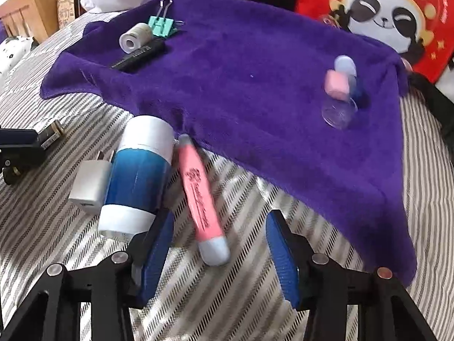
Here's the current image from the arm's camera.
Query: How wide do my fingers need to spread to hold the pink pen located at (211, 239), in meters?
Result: Close to 0.015 meters.
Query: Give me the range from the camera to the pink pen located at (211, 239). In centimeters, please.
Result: Around 11.8 centimeters.
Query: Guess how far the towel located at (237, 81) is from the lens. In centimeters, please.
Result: The camera is 19.9 centimeters from the towel located at (237, 81).
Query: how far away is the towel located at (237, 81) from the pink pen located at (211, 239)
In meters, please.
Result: They're about 0.141 meters apart.
